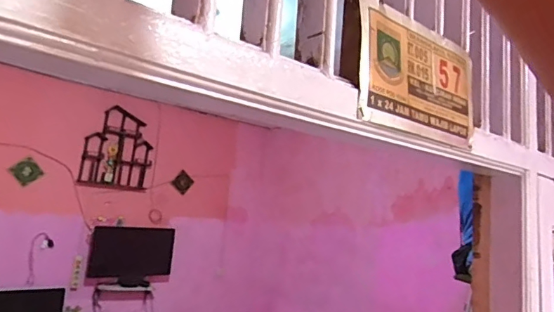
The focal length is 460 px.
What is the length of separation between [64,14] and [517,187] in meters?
0.714

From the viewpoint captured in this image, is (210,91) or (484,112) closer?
(210,91)

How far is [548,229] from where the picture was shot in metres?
0.785

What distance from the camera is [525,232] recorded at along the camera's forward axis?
736 millimetres

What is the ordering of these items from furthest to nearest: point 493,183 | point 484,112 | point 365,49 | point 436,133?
point 493,183 > point 484,112 > point 436,133 > point 365,49

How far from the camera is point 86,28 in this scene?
0.311 metres

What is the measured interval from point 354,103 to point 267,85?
4.27 inches

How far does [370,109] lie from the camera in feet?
1.564

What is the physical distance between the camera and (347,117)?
46.1cm

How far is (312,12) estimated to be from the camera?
1.573 ft

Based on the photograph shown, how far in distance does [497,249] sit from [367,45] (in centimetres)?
46.8

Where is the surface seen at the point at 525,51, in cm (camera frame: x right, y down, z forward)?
(13.7, -5.7, 24.0)

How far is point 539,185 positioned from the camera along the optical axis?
2.525ft

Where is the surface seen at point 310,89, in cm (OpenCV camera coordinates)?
(3.3, -6.3, 43.8)

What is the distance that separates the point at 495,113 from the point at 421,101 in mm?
225

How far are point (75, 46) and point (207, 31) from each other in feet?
0.321

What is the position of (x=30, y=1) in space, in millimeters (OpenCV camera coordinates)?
(-144, -92, 293)

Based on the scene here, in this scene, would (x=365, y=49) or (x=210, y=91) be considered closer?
(x=210, y=91)

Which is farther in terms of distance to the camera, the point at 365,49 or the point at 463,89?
the point at 463,89

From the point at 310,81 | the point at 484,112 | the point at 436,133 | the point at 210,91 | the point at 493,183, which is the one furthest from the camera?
the point at 493,183

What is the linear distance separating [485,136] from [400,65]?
23.0 centimetres

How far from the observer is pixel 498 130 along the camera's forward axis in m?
0.707

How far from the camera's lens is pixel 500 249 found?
74.2cm
